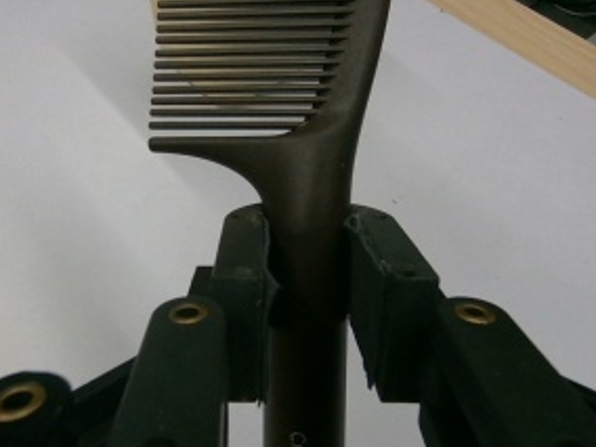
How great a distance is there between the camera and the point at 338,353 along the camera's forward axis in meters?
0.090

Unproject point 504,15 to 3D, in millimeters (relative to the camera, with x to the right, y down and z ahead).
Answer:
(180, -182, 406)

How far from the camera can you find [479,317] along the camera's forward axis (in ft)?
0.230

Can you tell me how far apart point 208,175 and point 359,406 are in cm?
14.4

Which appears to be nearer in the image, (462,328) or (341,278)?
(462,328)

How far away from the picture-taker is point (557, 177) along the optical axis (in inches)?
11.10

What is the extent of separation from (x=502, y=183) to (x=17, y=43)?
331 millimetres

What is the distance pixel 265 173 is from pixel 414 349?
0.131ft

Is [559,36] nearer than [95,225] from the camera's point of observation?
No

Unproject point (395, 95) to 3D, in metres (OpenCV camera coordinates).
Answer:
(0.064, -0.085, 0.306)

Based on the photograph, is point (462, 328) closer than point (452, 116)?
Yes

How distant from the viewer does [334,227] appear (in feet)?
0.290

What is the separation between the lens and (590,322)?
0.234m

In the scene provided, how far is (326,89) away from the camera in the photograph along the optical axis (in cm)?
8.3

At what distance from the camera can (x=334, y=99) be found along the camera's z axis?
8.2 centimetres

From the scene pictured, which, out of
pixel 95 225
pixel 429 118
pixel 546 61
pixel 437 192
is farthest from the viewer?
pixel 546 61

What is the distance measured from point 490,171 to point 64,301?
0.246 m

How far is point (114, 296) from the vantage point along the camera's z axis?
0.705ft

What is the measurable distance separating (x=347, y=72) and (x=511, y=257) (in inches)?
7.92

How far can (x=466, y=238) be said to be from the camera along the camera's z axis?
0.829 ft

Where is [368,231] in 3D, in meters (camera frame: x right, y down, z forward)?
(0.013, 0.002, 0.086)

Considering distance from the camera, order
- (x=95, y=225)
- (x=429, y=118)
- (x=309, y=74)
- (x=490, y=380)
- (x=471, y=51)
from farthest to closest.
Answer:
(x=471, y=51)
(x=429, y=118)
(x=95, y=225)
(x=309, y=74)
(x=490, y=380)
